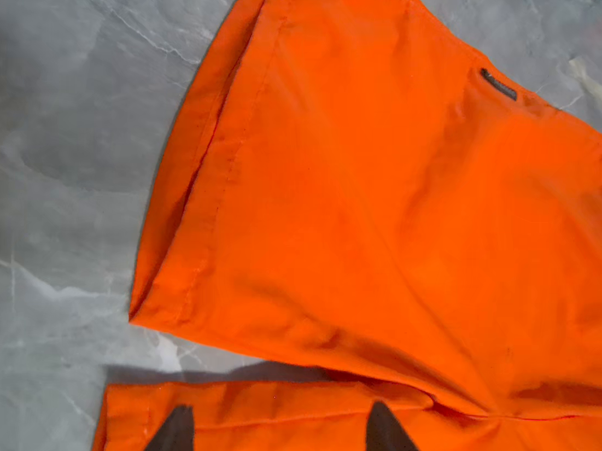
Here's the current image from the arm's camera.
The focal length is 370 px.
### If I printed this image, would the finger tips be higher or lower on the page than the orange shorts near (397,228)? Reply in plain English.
The finger tips are lower in the image.

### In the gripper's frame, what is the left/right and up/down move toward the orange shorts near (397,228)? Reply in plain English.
To line the gripper up with the orange shorts near (397,228) in its own frame, it should move 3.4 inches to the right and 1.6 inches down.

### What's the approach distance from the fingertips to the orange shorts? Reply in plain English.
About 6.8 inches along the axis.

